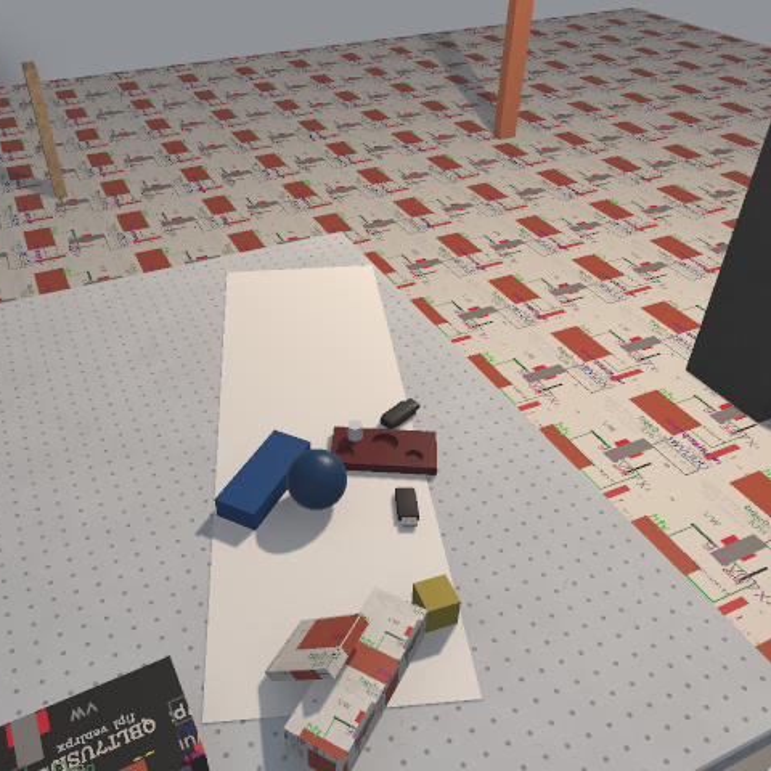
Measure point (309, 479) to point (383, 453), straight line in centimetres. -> 10.9 centimeters
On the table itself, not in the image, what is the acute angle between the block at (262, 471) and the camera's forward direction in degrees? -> 23°
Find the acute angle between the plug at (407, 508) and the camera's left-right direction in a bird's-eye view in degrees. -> 85°
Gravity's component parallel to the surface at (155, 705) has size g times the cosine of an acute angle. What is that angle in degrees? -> 90°
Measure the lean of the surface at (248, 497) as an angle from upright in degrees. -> 90°
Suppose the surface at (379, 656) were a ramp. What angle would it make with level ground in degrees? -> 0°
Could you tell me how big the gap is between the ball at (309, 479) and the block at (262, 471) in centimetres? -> 0.5 centimeters
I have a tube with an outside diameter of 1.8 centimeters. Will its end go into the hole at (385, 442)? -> Yep
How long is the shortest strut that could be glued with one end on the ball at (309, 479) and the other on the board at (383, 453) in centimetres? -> 1.9 centimeters
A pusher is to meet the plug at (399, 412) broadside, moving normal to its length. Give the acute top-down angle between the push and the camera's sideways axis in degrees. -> 40°
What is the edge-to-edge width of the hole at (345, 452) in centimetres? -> 1.9 centimeters
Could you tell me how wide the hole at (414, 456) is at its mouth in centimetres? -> 1.9 centimeters
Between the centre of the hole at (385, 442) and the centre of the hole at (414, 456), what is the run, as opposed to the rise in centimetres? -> 3.5 centimeters
